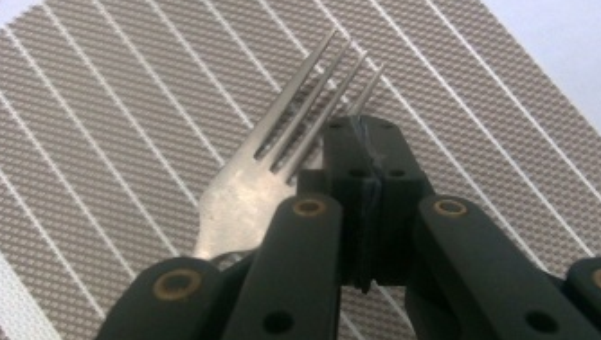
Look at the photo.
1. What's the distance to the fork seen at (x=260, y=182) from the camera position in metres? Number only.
0.11
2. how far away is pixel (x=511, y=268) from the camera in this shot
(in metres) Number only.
0.06
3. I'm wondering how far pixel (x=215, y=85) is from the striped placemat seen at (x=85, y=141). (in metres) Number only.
0.04
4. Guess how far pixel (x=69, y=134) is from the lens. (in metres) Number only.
0.12
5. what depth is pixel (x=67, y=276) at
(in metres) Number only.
0.11
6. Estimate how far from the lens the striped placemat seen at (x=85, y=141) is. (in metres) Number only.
0.12
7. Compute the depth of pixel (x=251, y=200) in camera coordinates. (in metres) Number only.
0.11
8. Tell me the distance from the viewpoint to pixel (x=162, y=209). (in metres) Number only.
0.11
